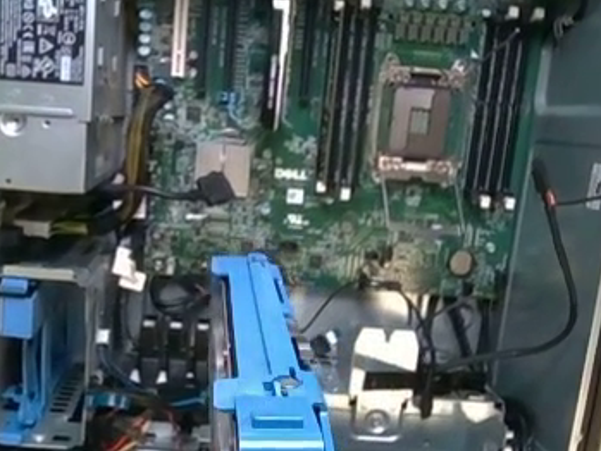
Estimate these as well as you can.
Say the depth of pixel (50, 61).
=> 385 mm
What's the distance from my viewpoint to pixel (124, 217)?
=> 483 mm
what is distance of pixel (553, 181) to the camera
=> 533 mm
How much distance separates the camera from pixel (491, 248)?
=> 598 mm
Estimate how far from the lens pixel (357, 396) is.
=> 517 mm
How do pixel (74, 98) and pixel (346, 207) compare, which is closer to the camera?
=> pixel (74, 98)
